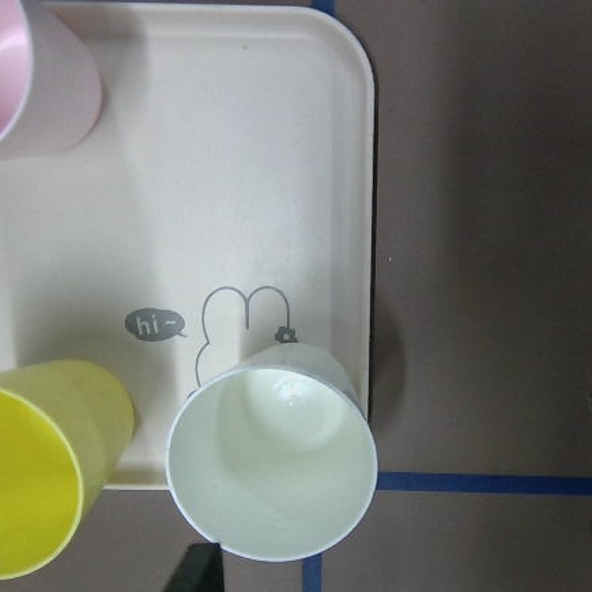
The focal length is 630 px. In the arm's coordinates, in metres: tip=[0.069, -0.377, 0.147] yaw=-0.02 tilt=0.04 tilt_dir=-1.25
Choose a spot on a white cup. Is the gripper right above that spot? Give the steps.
White cup: at (275, 464)
Where the gripper would land: (394, 396)
Gap right in the picture: about -0.057 m
Gap up in the picture: about -0.027 m
Picture right, in the arm's axes = (cos(yaw), sin(yaw)) = (cos(-0.02), sin(-0.02)) = (1.000, -0.020)
Picture up, in the arm's axes = (-sin(yaw), cos(yaw)) = (0.020, 1.000)
Move = gap right * picture right + gap up * picture up = -0.057 * (1.000, -0.020) + (-0.027) * (0.020, 1.000) = (-0.058, -0.026) m
Goal = tip + move = (0.069, -0.377) + (-0.058, -0.026) = (0.011, -0.403) m
Distance to move = sqrt((-0.058)^2 + (-0.026)^2) = 0.064 m
Lined up (within 0.02 m)? 0.064 >= 0.02, so no
